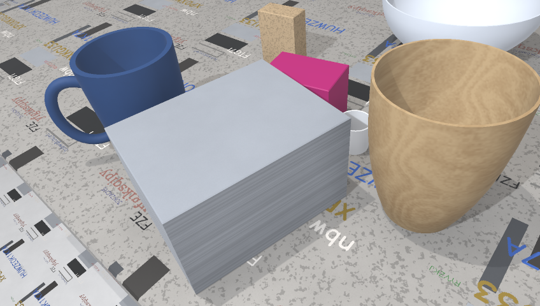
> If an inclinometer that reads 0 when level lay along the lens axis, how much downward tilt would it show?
43 deg
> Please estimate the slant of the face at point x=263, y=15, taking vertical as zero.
1 deg
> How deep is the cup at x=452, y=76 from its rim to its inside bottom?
11.6 centimetres
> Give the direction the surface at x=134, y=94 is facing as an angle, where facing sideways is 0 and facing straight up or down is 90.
2 deg
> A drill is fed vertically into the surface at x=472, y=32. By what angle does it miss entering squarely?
87 deg
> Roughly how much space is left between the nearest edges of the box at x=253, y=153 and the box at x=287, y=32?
10.9 centimetres
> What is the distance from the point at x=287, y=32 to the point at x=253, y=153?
23.4 centimetres
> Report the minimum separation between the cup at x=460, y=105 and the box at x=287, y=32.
18.0 centimetres
